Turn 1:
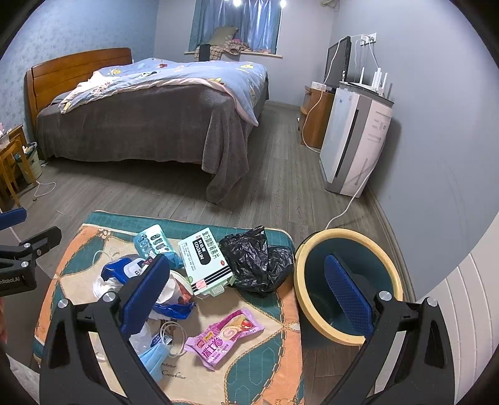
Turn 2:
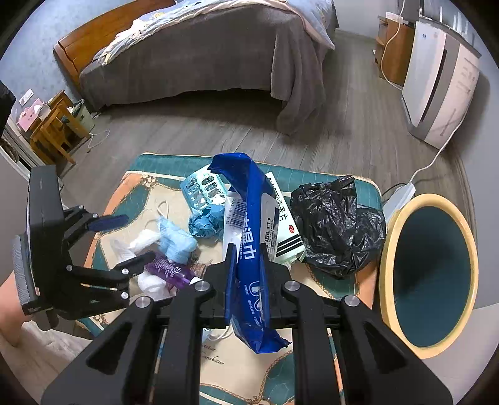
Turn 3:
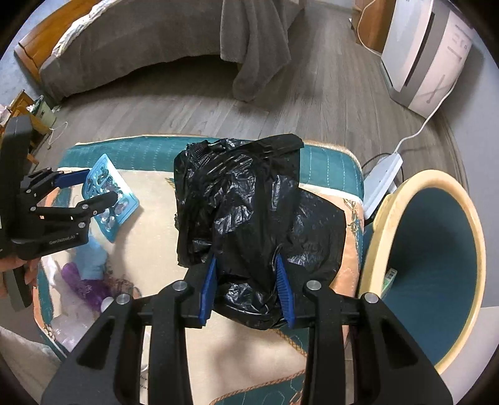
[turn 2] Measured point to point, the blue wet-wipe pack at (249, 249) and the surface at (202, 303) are 4.3 centimeters apart.
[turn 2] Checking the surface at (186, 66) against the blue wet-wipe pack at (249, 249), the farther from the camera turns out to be the surface at (186, 66).
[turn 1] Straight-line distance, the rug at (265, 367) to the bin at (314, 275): 29.9 centimeters.
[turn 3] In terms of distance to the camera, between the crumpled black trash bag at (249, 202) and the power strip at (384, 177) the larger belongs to the power strip.
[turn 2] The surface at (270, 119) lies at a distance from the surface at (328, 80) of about 54.3 centimeters.
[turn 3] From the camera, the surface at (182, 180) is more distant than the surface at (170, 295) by 5.5 centimeters.
